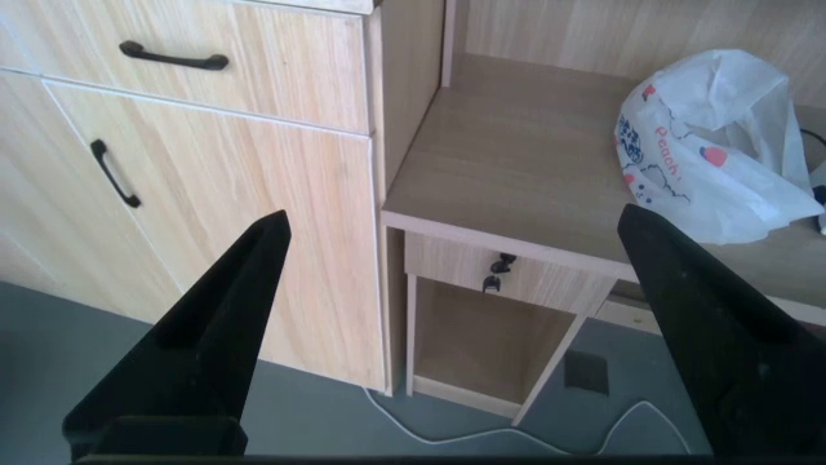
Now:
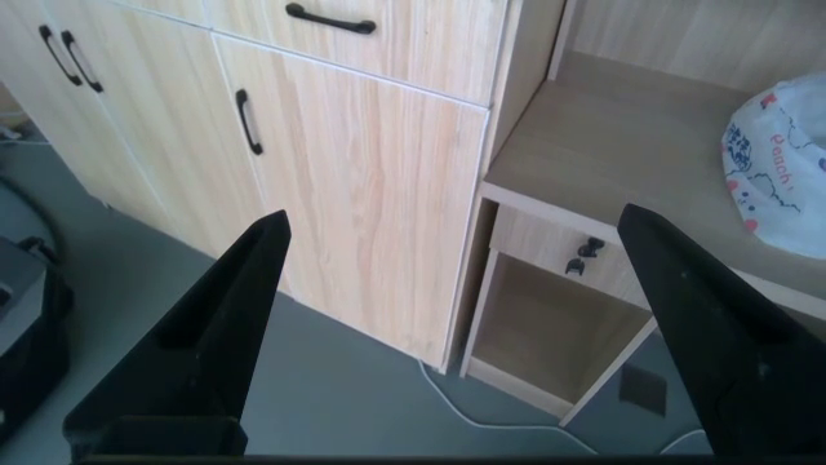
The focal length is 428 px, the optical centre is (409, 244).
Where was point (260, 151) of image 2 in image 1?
[137, 203]
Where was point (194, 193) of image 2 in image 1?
[78, 252]
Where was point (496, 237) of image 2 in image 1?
[409, 262]
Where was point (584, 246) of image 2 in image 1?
[496, 262]
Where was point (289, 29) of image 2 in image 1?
[133, 70]
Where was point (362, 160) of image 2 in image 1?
[251, 202]
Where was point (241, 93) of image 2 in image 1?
[98, 144]
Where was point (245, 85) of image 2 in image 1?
[100, 135]
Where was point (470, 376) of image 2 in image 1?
[417, 393]
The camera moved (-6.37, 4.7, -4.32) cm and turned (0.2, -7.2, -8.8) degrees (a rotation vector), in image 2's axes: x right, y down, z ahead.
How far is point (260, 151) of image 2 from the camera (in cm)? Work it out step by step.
Match in image 1: (137, 203)
Lens distortion: small
Without the rotation = (137, 203) rotated by (-0.2, 7.2, 8.8) degrees = (216, 173)
Shift in x = 216 - 260 = -44 px
Pixels from centre = 216 - 409 = -193 px
Depth = (focal length * move right - pixels from centre * move ahead) / shift = (428 * (-6.37) - (-193) * (-4.32)) / (-44) = (-2726.36 - 833.76) / (-44) = -3560.12 / (-44) = 80.9 cm
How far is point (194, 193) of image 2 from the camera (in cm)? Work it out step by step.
Match in image 1: (78, 252)
Lens distortion: small
Without the rotation = (78, 252) rotated by (-0.2, 7.2, 8.8) degrees = (159, 210)
Shift in x = 159 - 194 = -35 px
Pixels from centre = 159 - 409 = -250 px
Depth = (focal length * move right - pixels from centre * move ahead) / shift = (428 * (-6.37) - (-250) * (-4.32)) / (-35) = (-2726.36 - 1080) / (-35) = -3806.36 / (-35) = 108.8 cm
